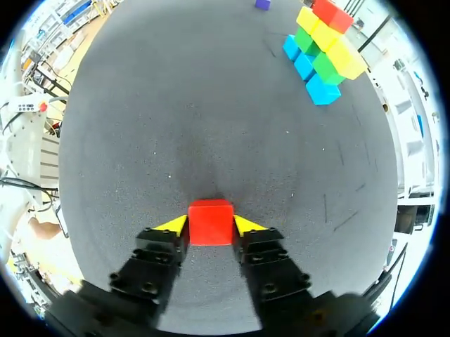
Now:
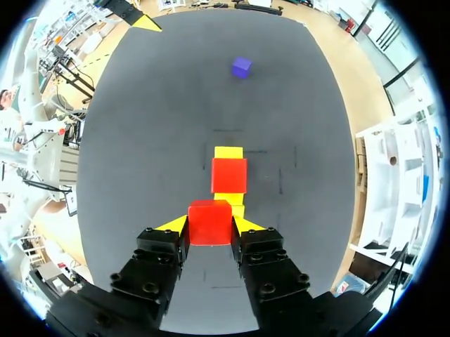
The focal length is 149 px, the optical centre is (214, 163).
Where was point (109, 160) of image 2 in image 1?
[123, 74]
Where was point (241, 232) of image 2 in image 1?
on the gripper
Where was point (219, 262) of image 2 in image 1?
[335, 176]
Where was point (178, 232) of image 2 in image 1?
on the gripper
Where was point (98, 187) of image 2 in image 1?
[97, 119]
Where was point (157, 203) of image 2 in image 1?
[228, 97]
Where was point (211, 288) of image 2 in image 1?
[331, 235]
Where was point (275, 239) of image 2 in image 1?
on the gripper
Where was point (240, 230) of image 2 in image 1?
on the gripper
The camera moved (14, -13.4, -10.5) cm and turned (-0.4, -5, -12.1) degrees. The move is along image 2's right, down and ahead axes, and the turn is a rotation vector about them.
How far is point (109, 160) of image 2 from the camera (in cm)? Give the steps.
Same point in image 1: (123, 74)
Lens distortion: too large to triangulate
Depth by eye ≈ 25.5 cm
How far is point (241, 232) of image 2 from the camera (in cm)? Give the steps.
Same point in image 1: it moves with the camera, so can't triangulate
Depth by eye ≈ 8.0 cm
